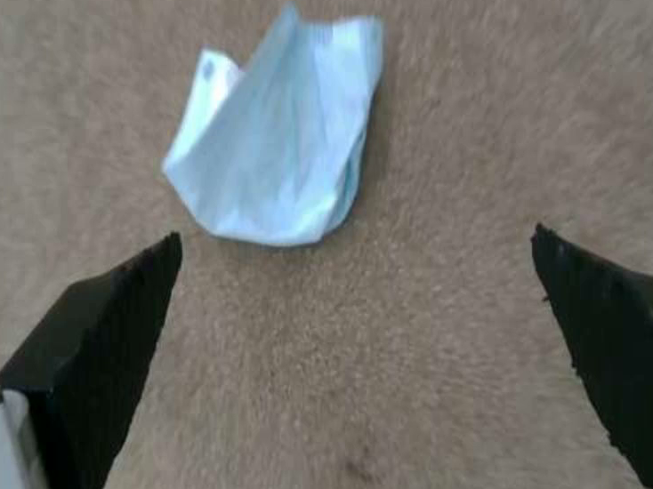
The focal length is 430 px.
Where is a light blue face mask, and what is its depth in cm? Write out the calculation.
Location: (262, 159)
Edges: (187, 104), (363, 141)
Apparent size = √((363 - 187)² + (141 - 104)²) = 180 px
Real size ≈ 9.5 cm
Depth = focal length × real size / apparent size = 430 × 9.5 / 180 = 22.7 cm
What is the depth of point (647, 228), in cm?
21.5
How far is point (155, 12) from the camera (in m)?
0.246
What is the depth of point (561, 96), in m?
0.223
